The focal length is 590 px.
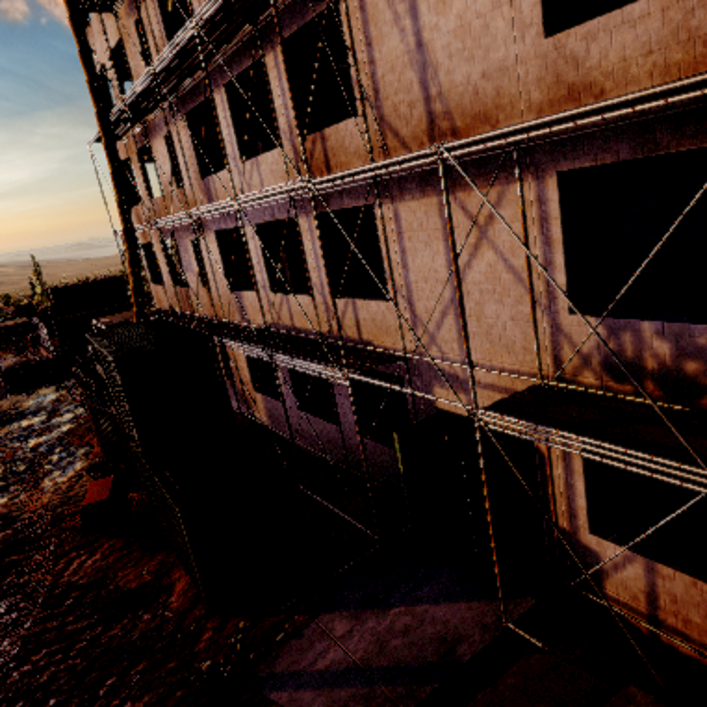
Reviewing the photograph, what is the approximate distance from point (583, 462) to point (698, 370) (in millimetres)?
2896

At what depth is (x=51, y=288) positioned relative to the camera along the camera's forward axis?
55.4m

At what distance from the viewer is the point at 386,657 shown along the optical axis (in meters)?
10.2

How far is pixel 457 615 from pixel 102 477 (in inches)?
530

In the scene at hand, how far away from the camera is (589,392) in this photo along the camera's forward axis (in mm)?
9272

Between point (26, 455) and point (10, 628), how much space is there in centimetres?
1450

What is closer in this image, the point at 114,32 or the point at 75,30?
the point at 75,30

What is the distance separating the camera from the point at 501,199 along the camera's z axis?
9.80 metres

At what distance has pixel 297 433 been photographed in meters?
20.6

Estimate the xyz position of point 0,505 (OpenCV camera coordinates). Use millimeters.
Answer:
(-11812, 5205, 21348)

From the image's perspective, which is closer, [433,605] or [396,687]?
[396,687]

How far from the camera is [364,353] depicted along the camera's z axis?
14.3 meters

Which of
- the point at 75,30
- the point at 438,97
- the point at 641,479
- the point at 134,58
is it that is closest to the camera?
the point at 438,97

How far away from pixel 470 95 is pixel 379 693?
993 cm

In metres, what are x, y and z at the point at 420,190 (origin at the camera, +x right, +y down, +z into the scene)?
(1.36, -3.17, 11.58)

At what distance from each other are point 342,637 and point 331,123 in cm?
1241

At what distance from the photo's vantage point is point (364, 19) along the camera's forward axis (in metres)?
11.6

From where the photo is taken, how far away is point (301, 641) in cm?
1124

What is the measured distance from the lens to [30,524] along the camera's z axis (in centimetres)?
1907

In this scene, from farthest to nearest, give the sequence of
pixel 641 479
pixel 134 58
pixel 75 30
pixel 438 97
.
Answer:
1. pixel 134 58
2. pixel 75 30
3. pixel 641 479
4. pixel 438 97

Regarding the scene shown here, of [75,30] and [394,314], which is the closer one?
[394,314]

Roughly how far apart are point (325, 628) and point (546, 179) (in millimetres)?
9017

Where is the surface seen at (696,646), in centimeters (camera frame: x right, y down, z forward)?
(543, 463, 874)
